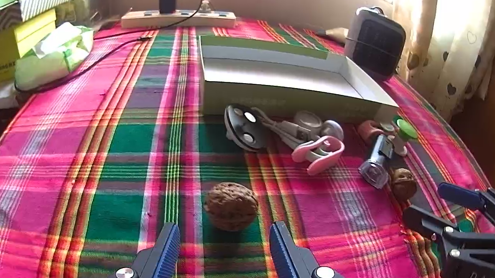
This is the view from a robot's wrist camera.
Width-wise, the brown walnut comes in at 3.1 centimetres.
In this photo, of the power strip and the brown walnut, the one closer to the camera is the brown walnut.
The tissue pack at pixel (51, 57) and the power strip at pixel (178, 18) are 29.7 centimetres apart.
